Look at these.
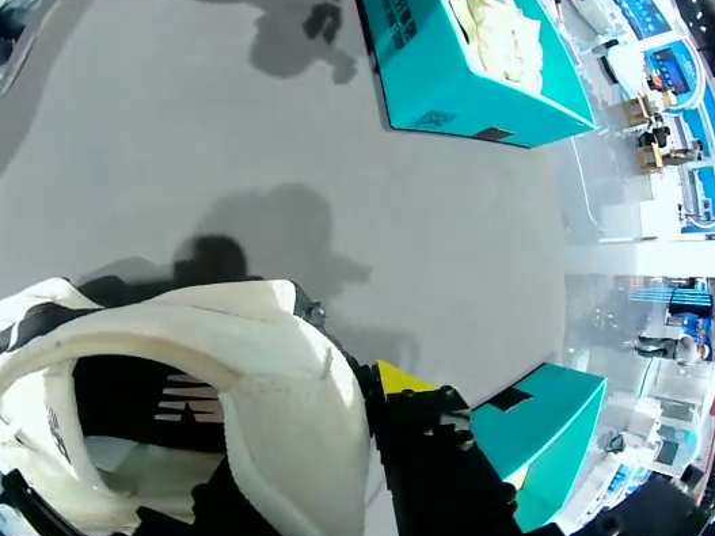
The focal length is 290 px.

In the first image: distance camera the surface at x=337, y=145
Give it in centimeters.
approximately 28.7 cm
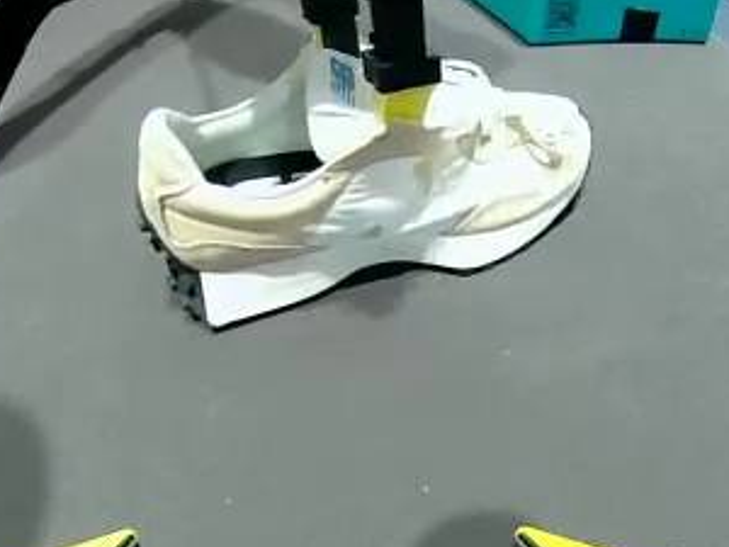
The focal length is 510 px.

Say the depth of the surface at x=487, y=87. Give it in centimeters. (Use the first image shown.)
approximately 20.5 cm
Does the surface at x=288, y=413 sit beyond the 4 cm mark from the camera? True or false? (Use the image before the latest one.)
true
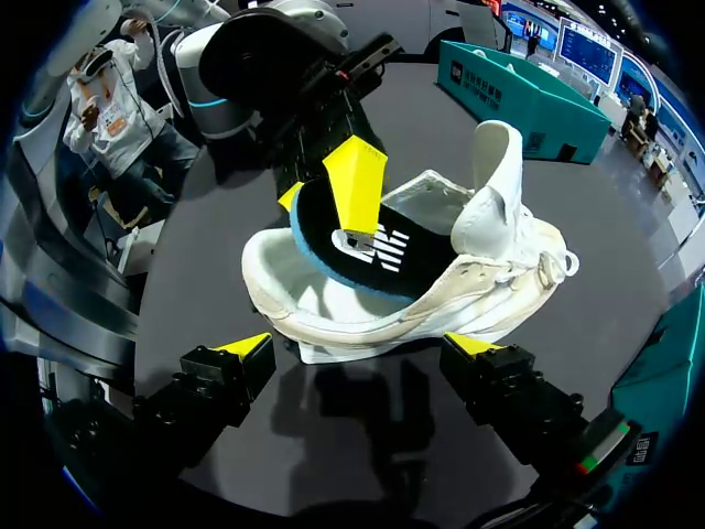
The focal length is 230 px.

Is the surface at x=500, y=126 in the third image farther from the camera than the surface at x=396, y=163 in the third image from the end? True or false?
false
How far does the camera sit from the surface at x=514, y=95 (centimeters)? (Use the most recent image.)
approximately 25.0 cm
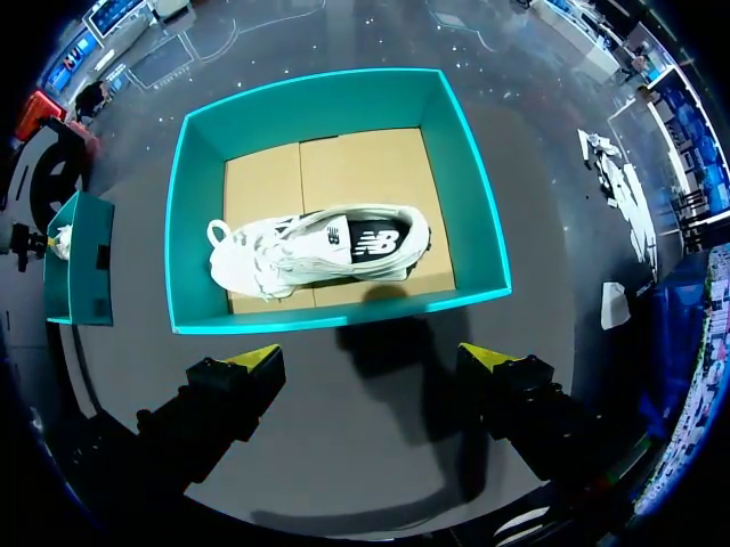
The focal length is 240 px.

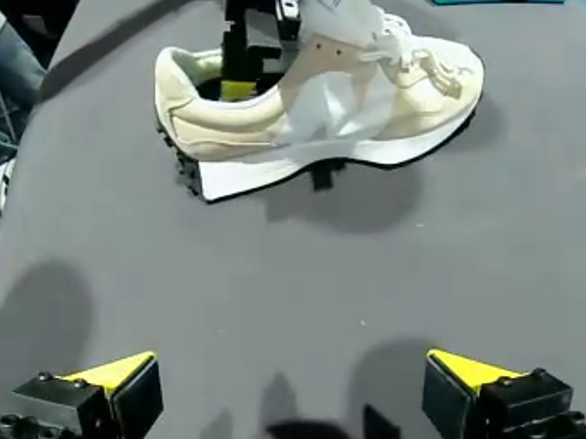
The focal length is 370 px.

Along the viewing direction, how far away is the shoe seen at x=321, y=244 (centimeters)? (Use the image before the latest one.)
approximately 25.0 cm
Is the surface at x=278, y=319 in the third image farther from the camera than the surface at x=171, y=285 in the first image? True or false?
false
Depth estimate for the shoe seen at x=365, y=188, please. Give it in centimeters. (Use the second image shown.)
approximately 26.0 cm
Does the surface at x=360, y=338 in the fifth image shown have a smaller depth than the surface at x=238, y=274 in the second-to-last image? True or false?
true
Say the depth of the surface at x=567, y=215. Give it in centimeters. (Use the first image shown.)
approximately 46.2 cm
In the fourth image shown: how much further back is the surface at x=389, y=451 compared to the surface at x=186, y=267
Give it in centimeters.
approximately 7.8 cm
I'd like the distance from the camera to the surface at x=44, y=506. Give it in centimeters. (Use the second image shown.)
approximately 22.9 cm
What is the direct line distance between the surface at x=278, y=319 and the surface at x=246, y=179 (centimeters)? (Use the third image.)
approximately 28.9 cm
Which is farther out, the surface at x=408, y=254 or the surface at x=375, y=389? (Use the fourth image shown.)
the surface at x=375, y=389
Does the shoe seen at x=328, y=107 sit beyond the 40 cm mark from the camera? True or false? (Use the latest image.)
false
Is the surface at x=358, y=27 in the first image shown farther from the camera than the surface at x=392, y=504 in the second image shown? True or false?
true
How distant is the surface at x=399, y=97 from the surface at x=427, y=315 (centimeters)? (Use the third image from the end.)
approximately 50.8 cm
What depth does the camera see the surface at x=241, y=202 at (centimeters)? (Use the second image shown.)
approximately 24.7 cm
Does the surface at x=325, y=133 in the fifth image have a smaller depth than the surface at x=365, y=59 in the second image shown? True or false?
false
